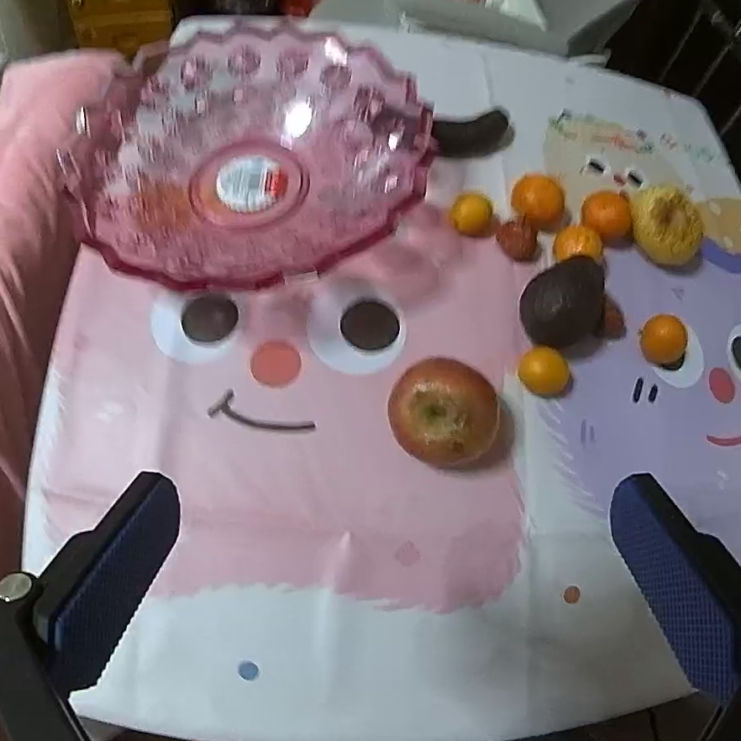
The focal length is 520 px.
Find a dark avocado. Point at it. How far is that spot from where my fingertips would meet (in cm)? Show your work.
Where the fingertips would meet: pixel (389, 467), depth ≈ 13.1 cm
Dark avocado: pixel (562, 306), depth ≈ 33.5 cm
Ahead = object depth − fingertip depth = 33.5 − 13.1 = 20.4 cm
Right of the fingertips ≈ 11.6 cm
Down from the fingertips ≈ -5.2 cm
Straight-line distance = √(ahead² + right² + down²) = √(20.4² + 11.6² + (-5.2)²) = 24.0 cm
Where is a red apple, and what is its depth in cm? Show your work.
Position in the image: (441, 405)
Opposite edges: (393, 389), (495, 436)
Size in pixels = √((495 − 393)² + (436 − 389)²) = 112 px
Actual size ≈ 6.7 cm
Distance = focal length × actual size ÷ size in pixels = 520 × 6.7 ÷ 112 = 31.1 cm
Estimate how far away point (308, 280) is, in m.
0.372
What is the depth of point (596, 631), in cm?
29.4
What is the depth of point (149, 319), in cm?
34.2
